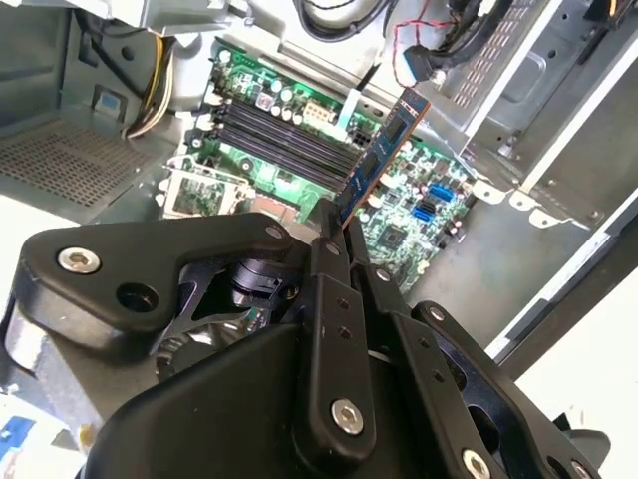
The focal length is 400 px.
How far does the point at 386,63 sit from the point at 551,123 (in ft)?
0.446

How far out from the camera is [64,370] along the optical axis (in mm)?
63

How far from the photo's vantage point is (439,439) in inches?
2.57

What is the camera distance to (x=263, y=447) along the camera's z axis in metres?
0.058

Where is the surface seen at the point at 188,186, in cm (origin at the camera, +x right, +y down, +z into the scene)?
(-11.3, -4.6, 34.5)

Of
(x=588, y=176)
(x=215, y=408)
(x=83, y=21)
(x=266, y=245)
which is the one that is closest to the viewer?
(x=215, y=408)

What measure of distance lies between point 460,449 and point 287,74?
292 mm

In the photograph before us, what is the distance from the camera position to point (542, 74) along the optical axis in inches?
12.15

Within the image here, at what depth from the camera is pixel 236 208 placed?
13.88 inches

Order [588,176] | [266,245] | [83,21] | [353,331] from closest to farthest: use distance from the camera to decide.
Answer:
[353,331], [266,245], [588,176], [83,21]

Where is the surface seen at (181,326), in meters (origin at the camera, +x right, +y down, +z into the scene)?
(-0.032, 0.021, 0.092)

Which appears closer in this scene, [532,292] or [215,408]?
[215,408]

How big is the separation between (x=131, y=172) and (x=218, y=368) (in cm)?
24.4

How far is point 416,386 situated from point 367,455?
2.2 centimetres

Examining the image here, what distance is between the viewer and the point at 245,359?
0.072 metres

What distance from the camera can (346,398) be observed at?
66mm

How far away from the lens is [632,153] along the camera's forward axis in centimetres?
22.2

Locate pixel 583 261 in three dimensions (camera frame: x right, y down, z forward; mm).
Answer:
(138, 12, 203)

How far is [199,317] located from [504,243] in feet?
0.851

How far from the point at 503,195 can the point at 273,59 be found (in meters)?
0.204

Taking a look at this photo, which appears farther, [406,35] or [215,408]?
[406,35]

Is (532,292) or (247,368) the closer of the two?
(247,368)

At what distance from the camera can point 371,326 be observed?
10.4 cm
